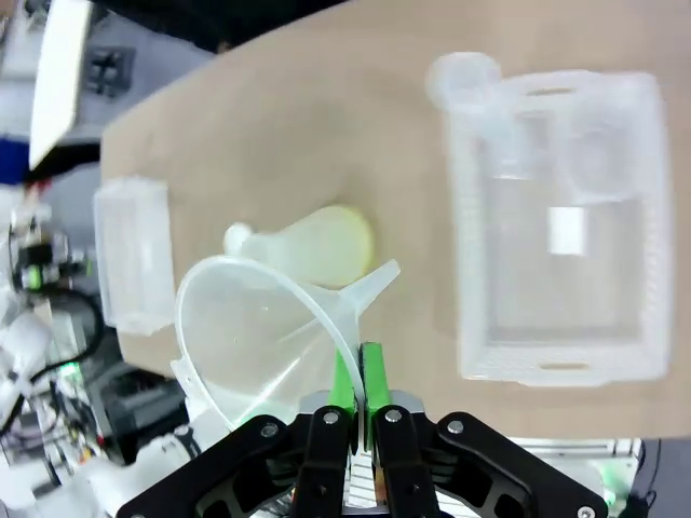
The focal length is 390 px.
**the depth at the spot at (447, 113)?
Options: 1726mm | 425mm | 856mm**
425mm

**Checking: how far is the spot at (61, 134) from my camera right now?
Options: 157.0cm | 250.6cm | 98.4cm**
98.4cm

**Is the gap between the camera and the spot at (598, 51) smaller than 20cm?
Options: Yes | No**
No

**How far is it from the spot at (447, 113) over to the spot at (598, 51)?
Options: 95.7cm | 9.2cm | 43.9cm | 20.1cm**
20.1cm

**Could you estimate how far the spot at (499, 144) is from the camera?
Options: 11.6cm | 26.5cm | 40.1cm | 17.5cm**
40.1cm

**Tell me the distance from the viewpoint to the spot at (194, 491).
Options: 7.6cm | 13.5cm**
7.6cm

